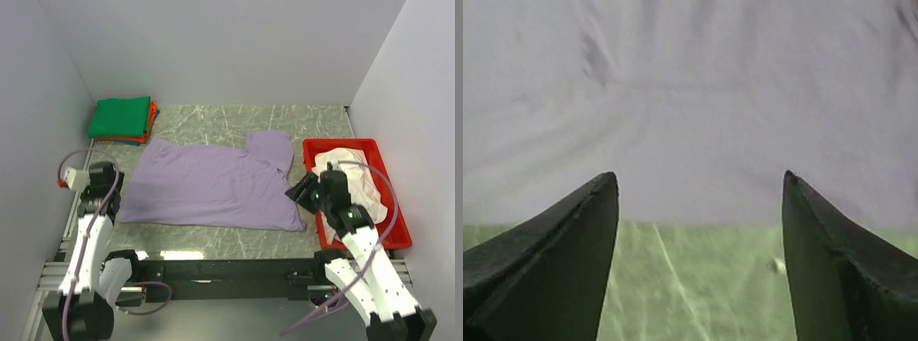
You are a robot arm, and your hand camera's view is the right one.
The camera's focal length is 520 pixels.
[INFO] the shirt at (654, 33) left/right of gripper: Left
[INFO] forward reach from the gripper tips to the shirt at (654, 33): 16.8cm
